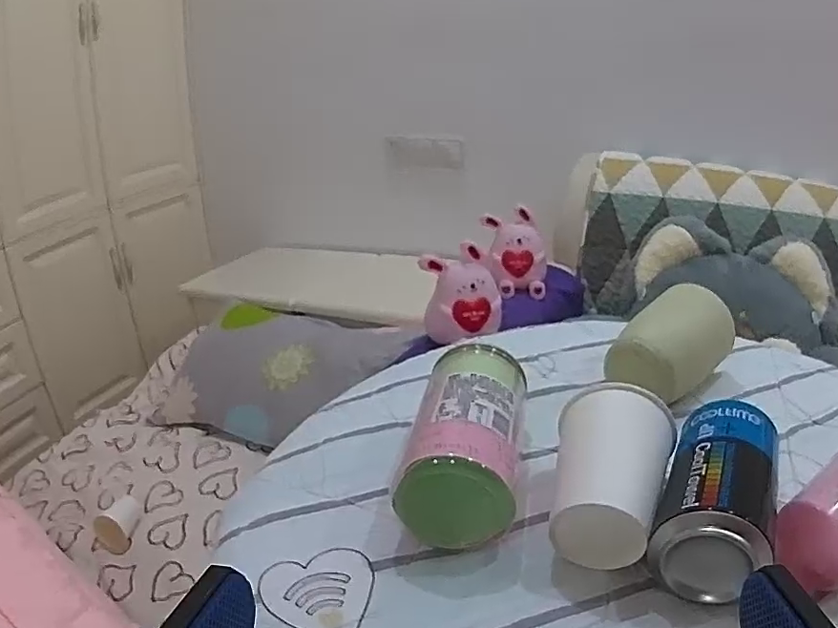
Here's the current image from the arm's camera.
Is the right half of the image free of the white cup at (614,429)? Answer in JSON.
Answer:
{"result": "no"}
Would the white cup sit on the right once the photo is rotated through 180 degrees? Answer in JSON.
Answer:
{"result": "no"}
